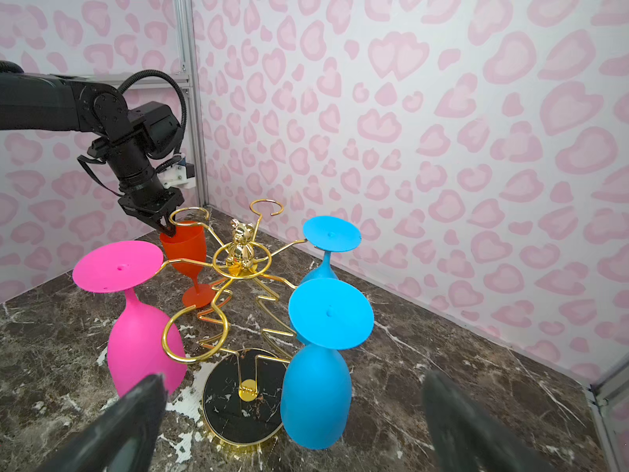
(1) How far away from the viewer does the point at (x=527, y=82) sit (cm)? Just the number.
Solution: 49.3
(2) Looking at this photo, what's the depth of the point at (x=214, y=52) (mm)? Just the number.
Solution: 741
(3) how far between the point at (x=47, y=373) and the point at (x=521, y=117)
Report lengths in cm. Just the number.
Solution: 95.4
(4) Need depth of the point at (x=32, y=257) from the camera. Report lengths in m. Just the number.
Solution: 0.594
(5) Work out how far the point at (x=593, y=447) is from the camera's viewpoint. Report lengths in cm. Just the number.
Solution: 49.8
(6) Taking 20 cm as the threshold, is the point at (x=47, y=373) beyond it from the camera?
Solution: yes
